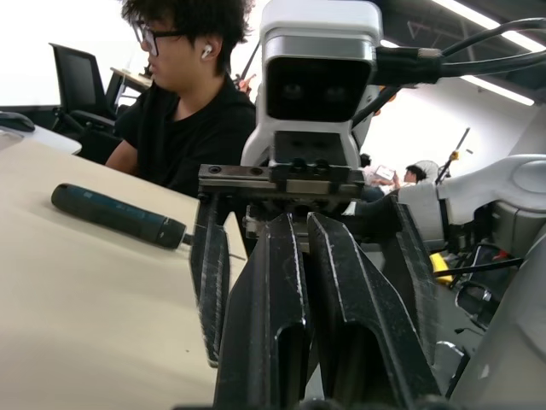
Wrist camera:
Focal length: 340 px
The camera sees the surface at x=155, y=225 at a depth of forty-six centimetres.
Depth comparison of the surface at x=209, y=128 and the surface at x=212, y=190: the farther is the surface at x=209, y=128.
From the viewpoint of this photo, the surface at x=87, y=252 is thirty-nine centimetres away.
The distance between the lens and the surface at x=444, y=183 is thirty centimetres.
